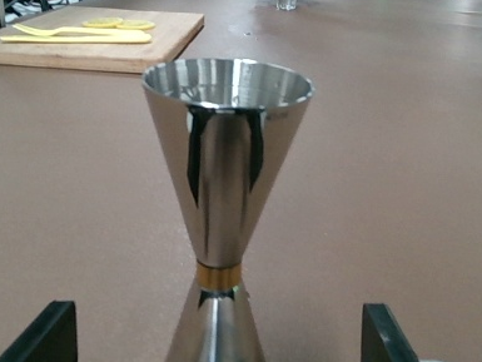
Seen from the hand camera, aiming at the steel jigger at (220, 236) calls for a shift up.
